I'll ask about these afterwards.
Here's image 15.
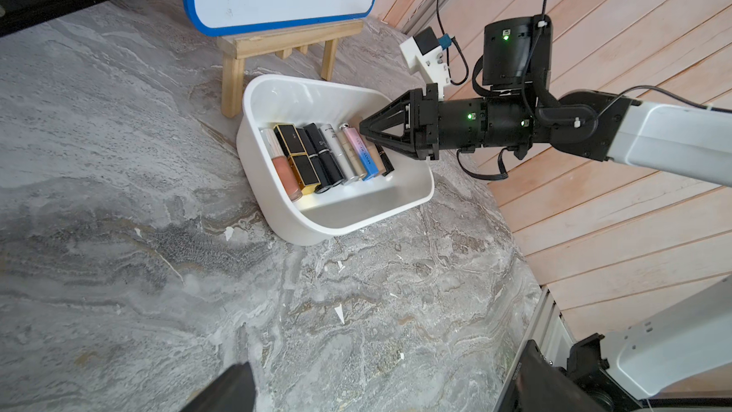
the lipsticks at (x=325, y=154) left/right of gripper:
left
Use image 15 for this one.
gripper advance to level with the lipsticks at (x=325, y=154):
263 mm
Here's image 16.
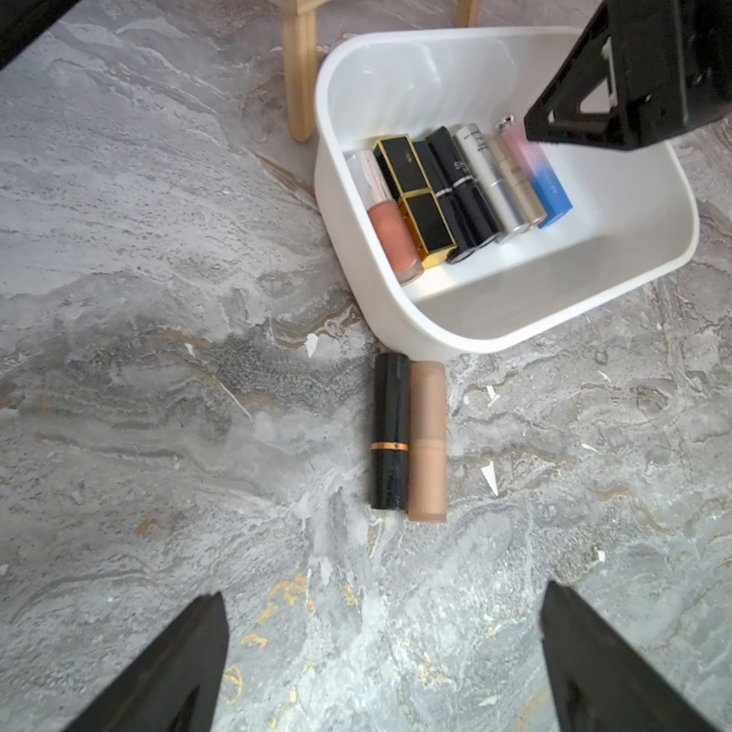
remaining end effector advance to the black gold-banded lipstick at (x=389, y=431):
116 mm
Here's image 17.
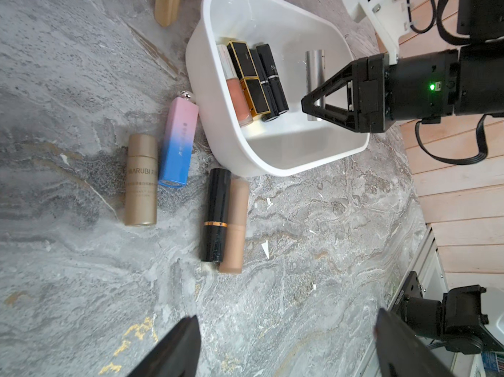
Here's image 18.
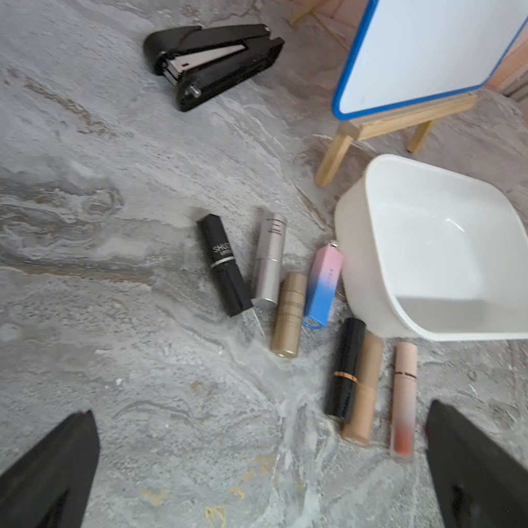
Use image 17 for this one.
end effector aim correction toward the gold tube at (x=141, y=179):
left by 104 mm, then up by 13 mm
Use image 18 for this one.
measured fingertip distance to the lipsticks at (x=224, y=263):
172 mm
